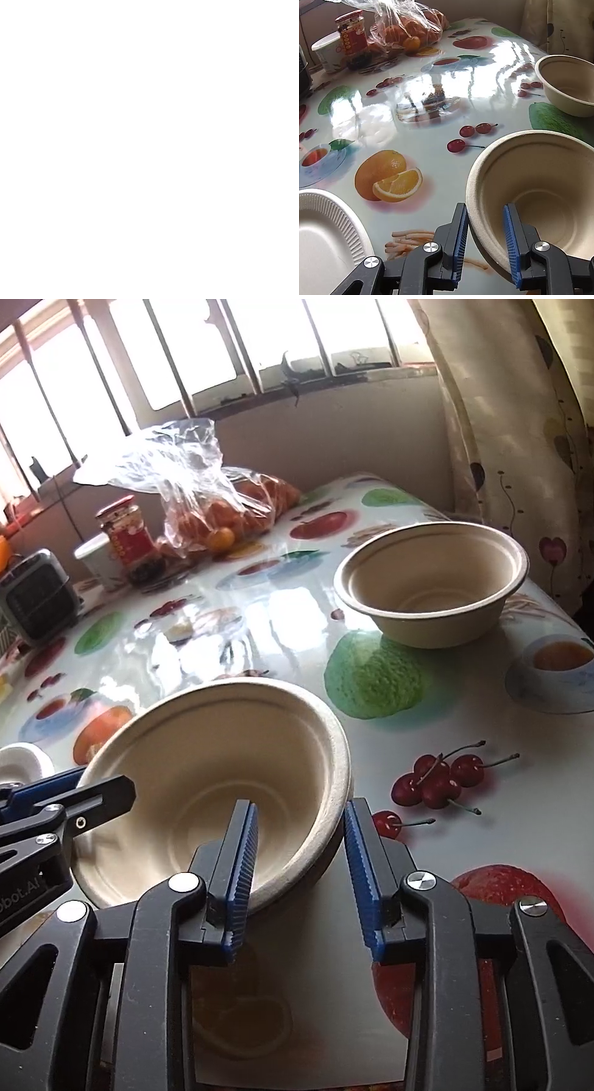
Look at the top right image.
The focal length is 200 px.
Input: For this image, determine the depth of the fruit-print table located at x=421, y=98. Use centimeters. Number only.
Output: 29.0
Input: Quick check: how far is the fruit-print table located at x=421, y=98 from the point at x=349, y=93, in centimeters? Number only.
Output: 15.7
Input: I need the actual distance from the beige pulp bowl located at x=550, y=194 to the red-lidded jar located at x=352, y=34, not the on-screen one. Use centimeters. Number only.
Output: 45.7
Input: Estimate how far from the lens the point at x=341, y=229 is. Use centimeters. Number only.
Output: 15.6
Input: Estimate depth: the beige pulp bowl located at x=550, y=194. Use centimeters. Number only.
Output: 15.5
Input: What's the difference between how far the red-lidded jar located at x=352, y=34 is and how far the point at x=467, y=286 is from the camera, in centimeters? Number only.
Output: 21.1
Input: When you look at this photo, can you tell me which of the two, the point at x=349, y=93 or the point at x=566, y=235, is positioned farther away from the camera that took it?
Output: point at x=349, y=93
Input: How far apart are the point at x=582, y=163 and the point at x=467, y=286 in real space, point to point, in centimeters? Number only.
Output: 14.4
